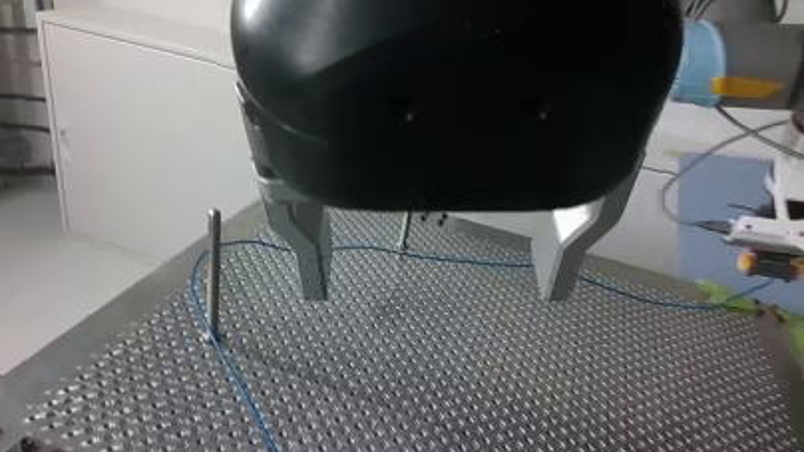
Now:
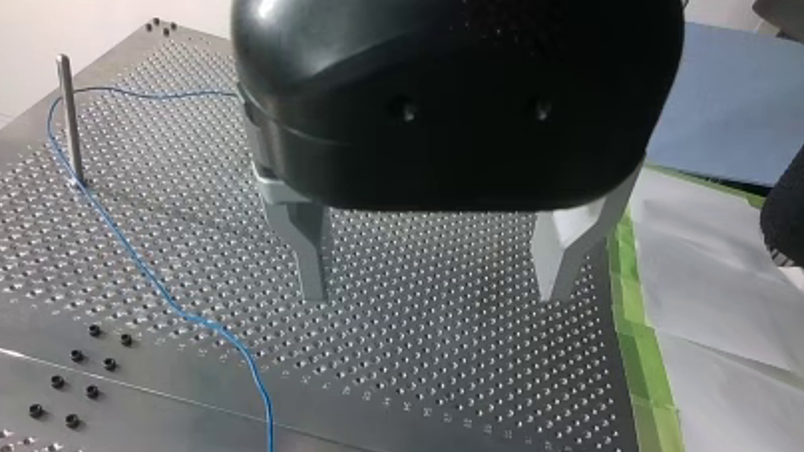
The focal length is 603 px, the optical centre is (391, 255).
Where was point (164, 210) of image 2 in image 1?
[296, 370]
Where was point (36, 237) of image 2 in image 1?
[162, 399]
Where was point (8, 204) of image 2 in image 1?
[139, 359]
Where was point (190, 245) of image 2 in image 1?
[321, 415]
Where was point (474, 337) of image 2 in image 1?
out of view
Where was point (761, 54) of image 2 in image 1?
out of view
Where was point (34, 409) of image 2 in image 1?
out of view
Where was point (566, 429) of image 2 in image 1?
out of view
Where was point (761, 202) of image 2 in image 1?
out of view
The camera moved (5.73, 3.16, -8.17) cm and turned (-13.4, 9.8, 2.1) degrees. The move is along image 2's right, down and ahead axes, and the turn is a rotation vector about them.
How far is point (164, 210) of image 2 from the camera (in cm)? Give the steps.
Same point in image 1: (296, 370)
Lens distortion: small
Without the rotation = (296, 370) rotated by (13.4, -9.8, -2.1) degrees = (190, 234)
Parallax in x = 190 - 164 = 26 px
Pixels from centre = 190 - 391 = -201 px
Depth = (focal length × move right - pixels from centre × move ahead) / parallax = (603 × 5.73 - (-201) × (-8.17)) / 26 = (3455.19 - 1642.17) / 26 = 1813.02 / 26 = 69.7 cm
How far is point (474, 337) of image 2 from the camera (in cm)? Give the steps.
Same point in image 1: out of view, so can't triangulate
Depth ≈ 66.2 cm
